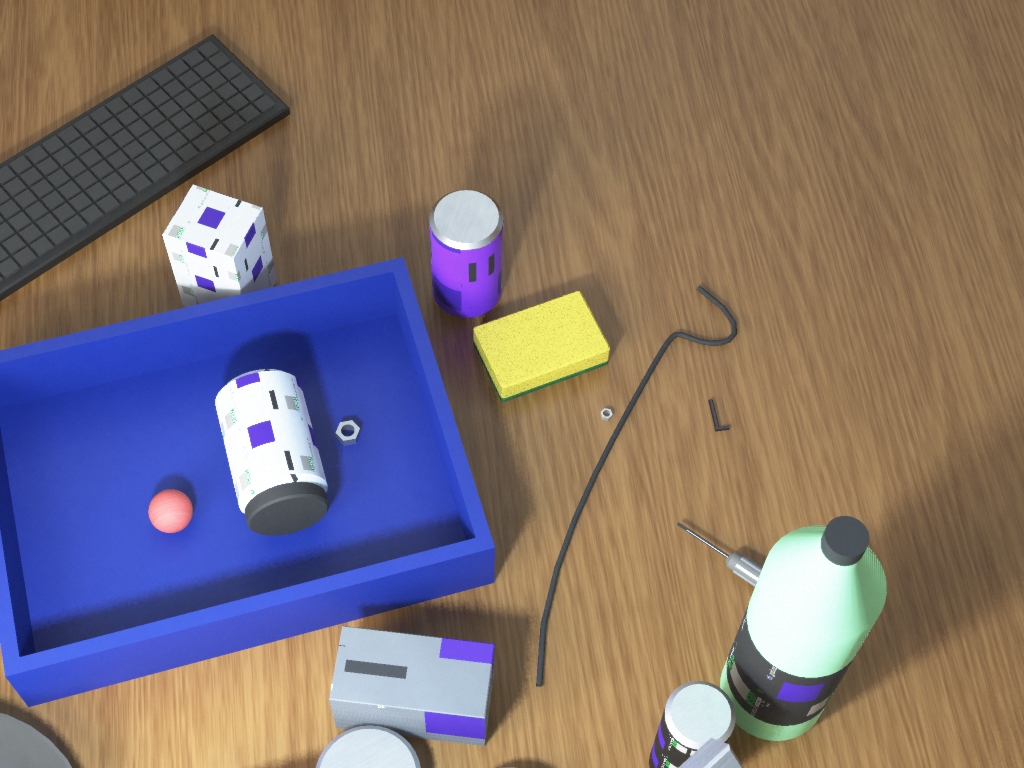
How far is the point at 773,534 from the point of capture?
1409mm

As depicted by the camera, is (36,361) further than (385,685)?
Yes

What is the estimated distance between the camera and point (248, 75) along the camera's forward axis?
64.50 inches

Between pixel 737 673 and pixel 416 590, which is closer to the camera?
pixel 737 673

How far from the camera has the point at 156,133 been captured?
1.599 metres

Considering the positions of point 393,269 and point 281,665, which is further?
point 393,269

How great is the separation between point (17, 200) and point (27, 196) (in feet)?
0.033

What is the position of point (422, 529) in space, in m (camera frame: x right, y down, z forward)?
(-0.078, 0.128, 1.402)

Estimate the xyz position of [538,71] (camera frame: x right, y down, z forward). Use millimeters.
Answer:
(28, -326, 1666)

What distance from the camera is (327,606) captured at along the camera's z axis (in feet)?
4.330

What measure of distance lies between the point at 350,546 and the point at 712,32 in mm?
695

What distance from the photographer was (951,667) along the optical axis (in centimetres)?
135.1

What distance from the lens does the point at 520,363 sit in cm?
145.7

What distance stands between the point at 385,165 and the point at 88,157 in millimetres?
292

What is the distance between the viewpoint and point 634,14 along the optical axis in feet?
5.604

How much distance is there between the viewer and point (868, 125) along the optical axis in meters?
1.639

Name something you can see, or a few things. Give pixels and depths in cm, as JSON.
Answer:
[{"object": "bottle", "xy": [803, 627], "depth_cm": 111.4}, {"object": "ball", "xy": [170, 511], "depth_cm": 136.7}]
